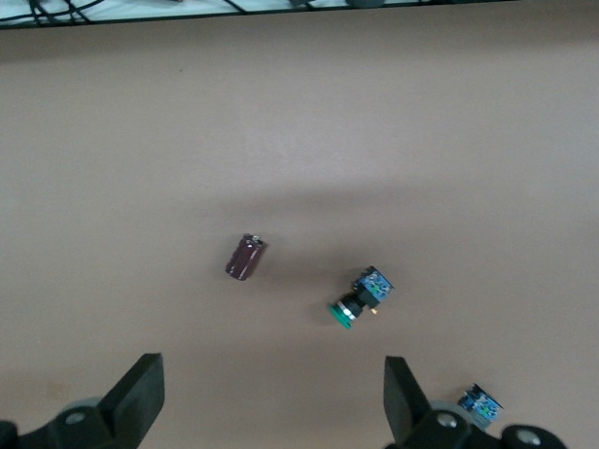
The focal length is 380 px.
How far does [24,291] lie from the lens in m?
0.484

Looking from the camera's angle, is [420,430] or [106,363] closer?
[420,430]

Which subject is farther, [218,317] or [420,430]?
[218,317]

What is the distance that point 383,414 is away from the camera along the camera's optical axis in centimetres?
50.6

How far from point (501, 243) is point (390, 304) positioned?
0.529ft

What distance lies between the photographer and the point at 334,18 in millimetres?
442

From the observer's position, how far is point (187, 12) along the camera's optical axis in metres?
0.440

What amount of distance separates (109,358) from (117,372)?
2.3 centimetres

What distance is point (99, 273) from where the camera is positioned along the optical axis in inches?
18.93

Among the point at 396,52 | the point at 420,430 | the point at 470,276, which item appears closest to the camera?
the point at 420,430

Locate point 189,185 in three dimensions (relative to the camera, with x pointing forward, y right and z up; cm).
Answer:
(46.7, -13.6, 4.9)

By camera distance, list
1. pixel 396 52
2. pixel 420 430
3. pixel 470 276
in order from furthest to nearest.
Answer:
pixel 470 276 > pixel 396 52 > pixel 420 430

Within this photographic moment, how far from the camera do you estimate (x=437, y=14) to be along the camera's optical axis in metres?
0.441

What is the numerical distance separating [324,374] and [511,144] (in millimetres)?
379

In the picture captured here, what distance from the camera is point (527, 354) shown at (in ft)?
1.625

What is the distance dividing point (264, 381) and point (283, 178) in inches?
10.63

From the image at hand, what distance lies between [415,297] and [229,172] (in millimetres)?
286

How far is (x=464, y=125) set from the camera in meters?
0.457

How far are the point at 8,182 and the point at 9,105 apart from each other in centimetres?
9.3

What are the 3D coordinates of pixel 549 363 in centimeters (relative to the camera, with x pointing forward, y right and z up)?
(49.7, 33.6, -18.8)

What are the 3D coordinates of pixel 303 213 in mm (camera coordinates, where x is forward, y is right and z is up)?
(471, 6, 14)

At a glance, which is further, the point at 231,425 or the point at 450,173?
the point at 231,425

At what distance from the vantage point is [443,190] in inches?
18.40
